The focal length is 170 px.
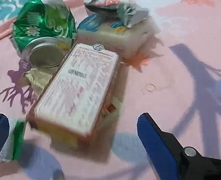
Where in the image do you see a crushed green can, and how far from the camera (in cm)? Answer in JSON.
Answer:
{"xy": [44, 28], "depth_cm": 21.8}

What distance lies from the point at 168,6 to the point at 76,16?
0.188 m

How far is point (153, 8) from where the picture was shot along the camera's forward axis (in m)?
0.291

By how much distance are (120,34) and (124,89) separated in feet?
0.213

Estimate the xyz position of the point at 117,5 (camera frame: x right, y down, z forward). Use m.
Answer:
(0.013, -0.105, 0.201)

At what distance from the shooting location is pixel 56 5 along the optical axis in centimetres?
21.5

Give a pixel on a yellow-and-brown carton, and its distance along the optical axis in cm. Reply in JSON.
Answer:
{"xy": [78, 93], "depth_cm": 15.2}

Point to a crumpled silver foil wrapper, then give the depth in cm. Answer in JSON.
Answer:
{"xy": [117, 8], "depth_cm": 20.2}

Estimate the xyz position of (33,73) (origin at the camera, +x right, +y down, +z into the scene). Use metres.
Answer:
(-0.093, -0.019, 0.195)

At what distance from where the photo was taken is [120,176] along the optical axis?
0.455 ft

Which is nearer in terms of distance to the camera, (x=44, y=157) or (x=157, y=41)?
(x=44, y=157)

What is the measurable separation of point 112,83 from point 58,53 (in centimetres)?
8.3

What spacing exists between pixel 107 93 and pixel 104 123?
34 mm

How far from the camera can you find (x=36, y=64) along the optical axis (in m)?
0.208

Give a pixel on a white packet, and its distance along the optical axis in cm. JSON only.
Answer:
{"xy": [115, 30], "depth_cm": 20.6}

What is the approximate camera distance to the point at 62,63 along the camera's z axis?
17.1 centimetres

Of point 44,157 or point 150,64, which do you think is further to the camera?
point 150,64

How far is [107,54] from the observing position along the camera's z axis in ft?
0.622

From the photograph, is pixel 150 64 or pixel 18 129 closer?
pixel 18 129

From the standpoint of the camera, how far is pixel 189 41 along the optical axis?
0.721ft

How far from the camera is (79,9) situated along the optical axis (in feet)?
1.129
